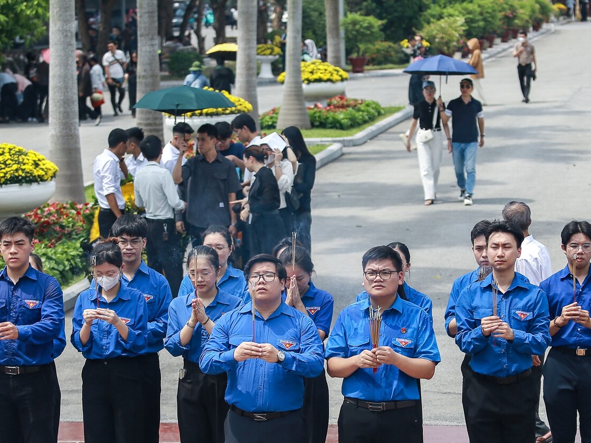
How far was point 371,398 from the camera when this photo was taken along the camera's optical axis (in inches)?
278

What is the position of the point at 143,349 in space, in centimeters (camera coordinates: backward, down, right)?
(-785, 75, -89)

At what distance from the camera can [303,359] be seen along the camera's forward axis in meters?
7.12

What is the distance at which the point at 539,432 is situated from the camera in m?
9.48

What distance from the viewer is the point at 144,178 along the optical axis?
41.9 feet

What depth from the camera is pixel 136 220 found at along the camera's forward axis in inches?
330

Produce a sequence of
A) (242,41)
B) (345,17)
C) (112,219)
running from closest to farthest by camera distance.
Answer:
1. (112,219)
2. (242,41)
3. (345,17)

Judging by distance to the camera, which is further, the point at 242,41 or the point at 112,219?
the point at 242,41

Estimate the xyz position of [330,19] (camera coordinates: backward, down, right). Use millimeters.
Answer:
(-32496, -4910, 863)

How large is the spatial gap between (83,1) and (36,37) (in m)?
11.0

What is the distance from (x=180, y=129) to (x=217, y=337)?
6.24 m

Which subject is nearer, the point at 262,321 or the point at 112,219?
the point at 262,321

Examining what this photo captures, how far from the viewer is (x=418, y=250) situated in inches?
626

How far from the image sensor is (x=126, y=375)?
7.84 metres

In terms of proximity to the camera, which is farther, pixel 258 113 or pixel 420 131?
pixel 258 113

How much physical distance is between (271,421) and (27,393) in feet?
5.29

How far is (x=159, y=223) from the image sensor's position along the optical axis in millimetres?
12912

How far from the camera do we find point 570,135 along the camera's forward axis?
86.4ft

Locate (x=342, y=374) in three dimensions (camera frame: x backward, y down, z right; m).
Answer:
(-7.00, 0.81, 0.25)

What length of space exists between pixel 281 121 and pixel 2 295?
18616mm

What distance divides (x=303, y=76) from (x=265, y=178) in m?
16.3

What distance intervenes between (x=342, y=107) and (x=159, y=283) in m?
20.5

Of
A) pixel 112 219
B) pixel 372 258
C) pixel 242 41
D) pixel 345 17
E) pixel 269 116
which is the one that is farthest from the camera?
pixel 345 17
